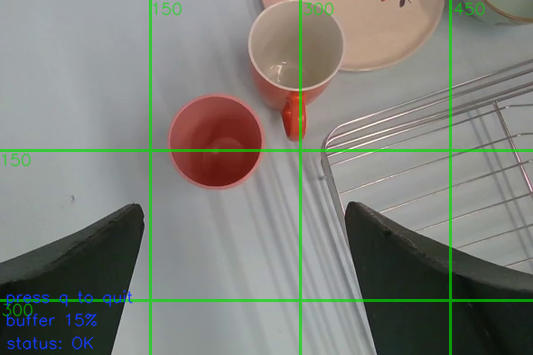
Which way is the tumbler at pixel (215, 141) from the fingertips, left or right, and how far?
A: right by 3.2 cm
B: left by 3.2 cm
B
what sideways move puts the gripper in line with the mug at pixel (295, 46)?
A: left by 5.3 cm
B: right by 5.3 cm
B
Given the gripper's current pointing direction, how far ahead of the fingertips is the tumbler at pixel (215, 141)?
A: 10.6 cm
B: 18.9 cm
B
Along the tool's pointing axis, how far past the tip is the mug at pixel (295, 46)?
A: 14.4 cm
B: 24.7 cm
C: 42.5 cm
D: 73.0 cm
B
